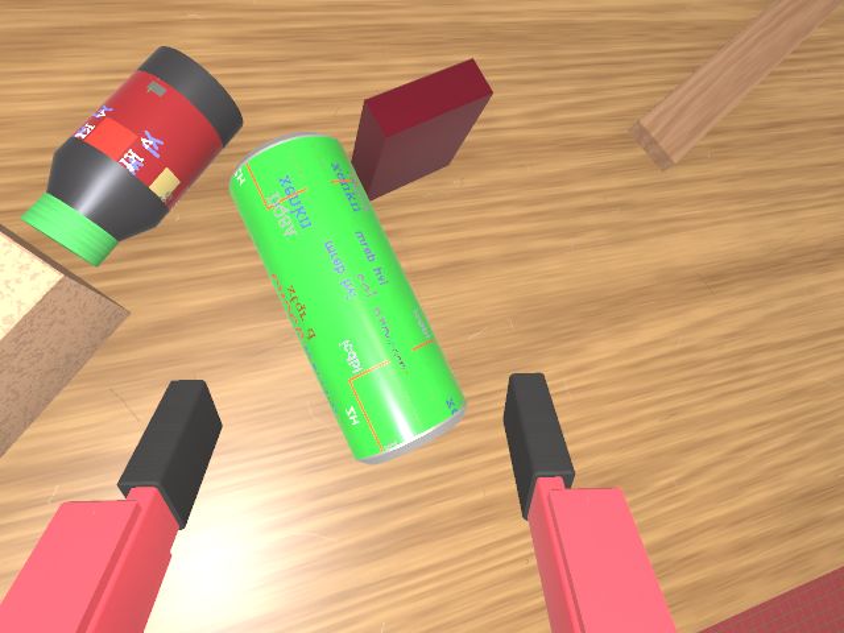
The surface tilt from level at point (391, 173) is 90°.
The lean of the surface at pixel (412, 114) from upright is 90°.
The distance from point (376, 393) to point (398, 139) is 101 mm.
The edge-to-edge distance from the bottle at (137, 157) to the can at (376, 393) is 15 mm.
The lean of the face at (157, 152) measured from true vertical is 54°.
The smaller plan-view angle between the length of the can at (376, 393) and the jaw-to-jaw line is 65°.
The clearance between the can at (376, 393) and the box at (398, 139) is 5 mm.
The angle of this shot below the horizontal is 73°.
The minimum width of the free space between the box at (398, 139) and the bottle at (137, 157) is 51 mm.
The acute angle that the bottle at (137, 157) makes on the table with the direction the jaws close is 57°.
